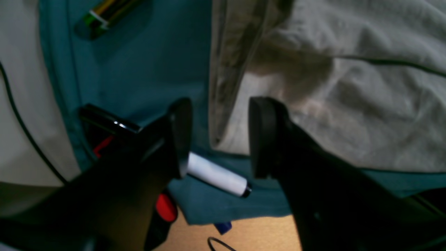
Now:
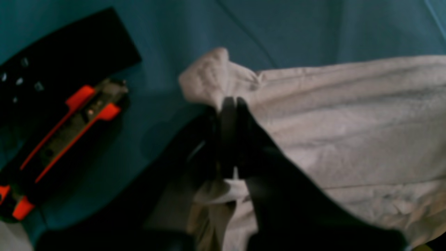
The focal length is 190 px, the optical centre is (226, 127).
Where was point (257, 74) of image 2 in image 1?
out of view
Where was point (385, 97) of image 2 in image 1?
out of view
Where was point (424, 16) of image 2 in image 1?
out of view
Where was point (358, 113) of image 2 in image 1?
out of view
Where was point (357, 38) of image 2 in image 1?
out of view
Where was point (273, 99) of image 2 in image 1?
out of view
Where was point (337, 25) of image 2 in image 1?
out of view
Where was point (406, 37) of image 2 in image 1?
out of view
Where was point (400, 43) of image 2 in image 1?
out of view
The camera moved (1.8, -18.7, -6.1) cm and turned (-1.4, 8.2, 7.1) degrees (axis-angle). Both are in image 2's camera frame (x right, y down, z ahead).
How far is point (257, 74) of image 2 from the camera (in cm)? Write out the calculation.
Same point in image 1: out of view, so can't triangulate
Estimated depth ≈ 16.5 cm
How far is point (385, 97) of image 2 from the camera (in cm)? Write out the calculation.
Same point in image 1: out of view, so can't triangulate
Estimated depth ≈ 18.0 cm
